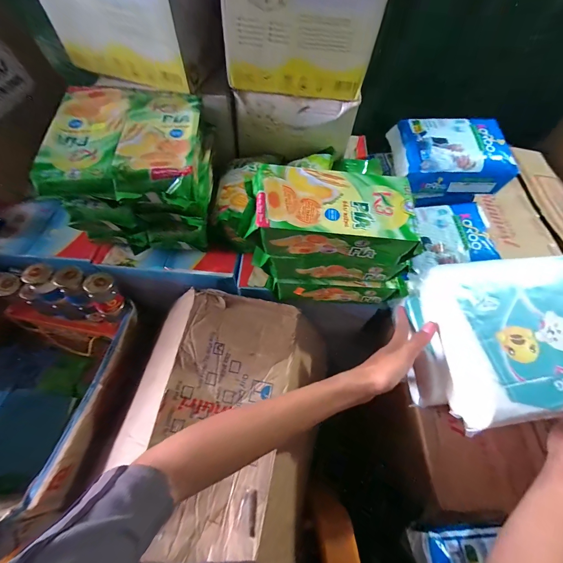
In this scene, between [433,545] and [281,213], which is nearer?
[281,213]

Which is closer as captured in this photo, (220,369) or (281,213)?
(281,213)

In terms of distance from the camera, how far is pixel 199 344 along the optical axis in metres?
0.458

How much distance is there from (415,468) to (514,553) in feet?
0.492

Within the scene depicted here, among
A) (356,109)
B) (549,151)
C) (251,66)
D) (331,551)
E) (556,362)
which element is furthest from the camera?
(549,151)

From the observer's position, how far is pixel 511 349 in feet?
1.098

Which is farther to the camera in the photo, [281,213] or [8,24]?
[8,24]

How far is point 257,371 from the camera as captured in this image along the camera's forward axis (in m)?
0.455

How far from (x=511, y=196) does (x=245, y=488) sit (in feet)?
2.977

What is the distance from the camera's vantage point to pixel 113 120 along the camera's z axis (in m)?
0.436

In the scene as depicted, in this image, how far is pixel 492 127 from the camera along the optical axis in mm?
611

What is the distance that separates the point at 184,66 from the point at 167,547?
72.0 cm

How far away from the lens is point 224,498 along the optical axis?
1.290 feet

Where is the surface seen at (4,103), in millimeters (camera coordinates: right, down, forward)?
(-603, -388, 608)

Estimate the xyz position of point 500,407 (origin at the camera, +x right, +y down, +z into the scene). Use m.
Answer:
(0.242, 0.139, 0.308)

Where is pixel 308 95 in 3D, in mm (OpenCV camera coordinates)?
(50, -345, 517)

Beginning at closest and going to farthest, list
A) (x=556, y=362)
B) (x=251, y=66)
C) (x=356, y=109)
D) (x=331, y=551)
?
(x=556, y=362), (x=331, y=551), (x=251, y=66), (x=356, y=109)

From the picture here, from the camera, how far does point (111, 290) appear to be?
54.0cm

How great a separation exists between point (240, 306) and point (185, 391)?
160mm

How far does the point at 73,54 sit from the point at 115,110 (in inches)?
8.10

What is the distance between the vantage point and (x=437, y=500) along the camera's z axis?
445 mm

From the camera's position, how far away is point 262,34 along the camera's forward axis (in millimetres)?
440

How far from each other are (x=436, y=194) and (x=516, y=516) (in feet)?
1.820
